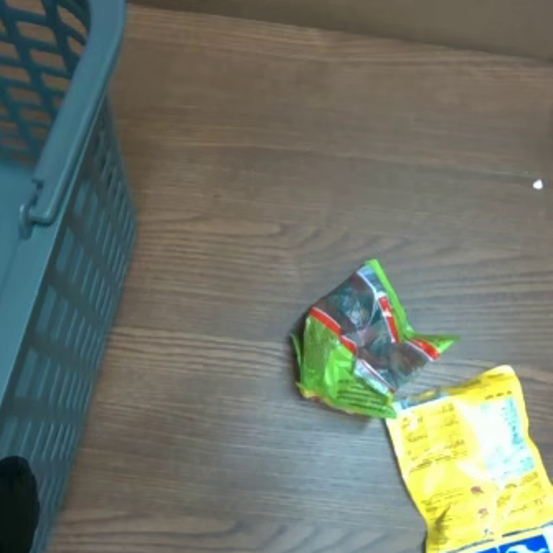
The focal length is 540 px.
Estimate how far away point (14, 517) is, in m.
0.087
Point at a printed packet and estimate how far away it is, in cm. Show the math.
Location: (482, 492)
Edges: (415, 505), (540, 460)
Apparent span = √((540 − 415)² + (505 − 460)²) = 133 px
Real span ≈ 12.4 cm
Depth = focal length × real span / apparent span = 540 × 12.4 / 133 = 50.3 cm
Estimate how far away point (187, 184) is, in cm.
55.6
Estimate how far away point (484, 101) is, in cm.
61.8
